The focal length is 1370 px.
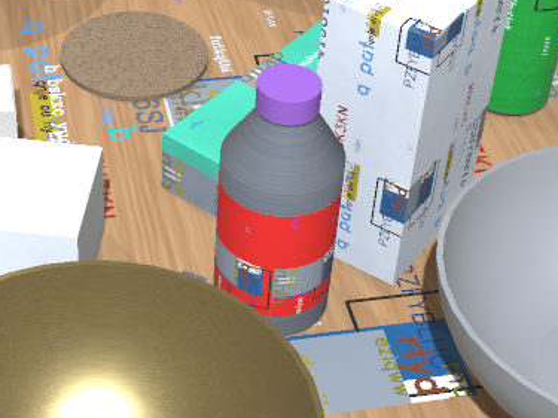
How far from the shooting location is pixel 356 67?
0.659 m

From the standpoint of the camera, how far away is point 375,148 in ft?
2.231

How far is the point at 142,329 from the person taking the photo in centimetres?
63.0

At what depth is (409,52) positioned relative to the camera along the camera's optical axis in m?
0.636

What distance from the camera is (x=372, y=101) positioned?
66.5 centimetres

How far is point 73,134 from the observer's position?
2.640ft

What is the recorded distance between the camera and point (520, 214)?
2.341 feet

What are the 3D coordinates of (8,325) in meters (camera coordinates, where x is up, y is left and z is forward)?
(-0.052, 0.122, 0.616)

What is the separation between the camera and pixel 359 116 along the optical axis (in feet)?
2.214
